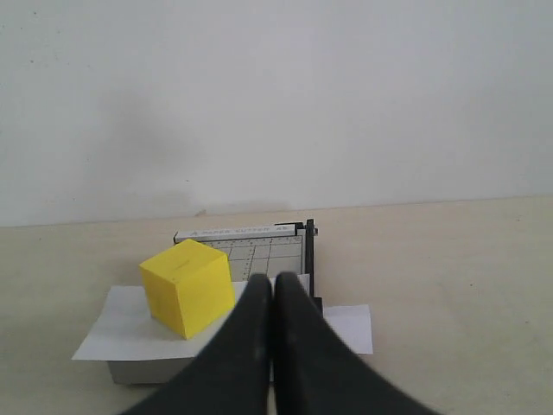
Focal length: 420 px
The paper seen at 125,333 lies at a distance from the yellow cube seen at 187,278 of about 4 inches.
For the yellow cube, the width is 4 inches.
